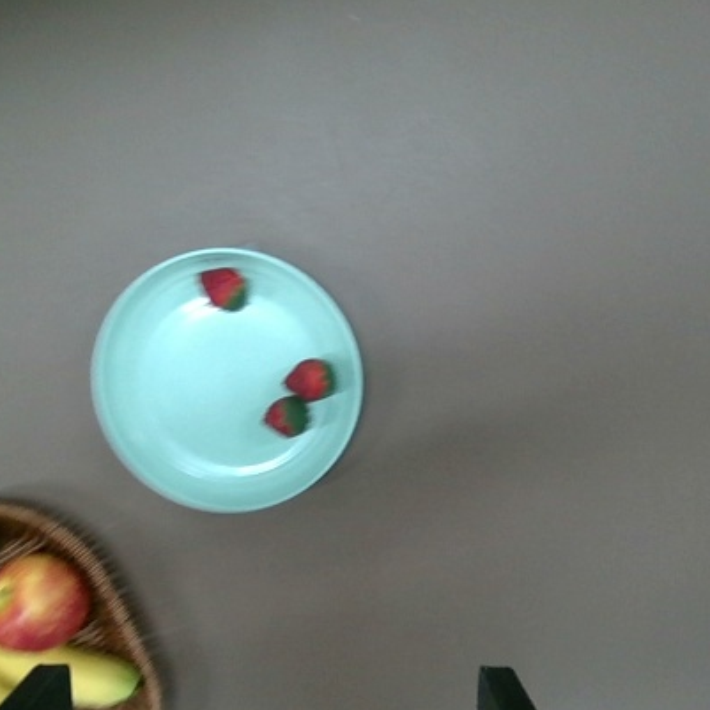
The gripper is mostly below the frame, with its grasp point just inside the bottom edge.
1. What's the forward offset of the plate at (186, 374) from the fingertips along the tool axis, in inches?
14.5 in.
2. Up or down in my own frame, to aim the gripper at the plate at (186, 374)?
Up.
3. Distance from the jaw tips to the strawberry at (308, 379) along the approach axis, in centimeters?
34.4 cm.
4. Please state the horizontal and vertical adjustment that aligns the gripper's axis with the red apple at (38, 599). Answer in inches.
Left 7.9 in and down 4.0 in.
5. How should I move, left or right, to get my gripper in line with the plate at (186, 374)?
Left.
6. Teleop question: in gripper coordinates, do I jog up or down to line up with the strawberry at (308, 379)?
Up.
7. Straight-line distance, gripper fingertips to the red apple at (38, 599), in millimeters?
407 mm.
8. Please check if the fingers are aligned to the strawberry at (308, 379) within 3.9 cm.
Nope.
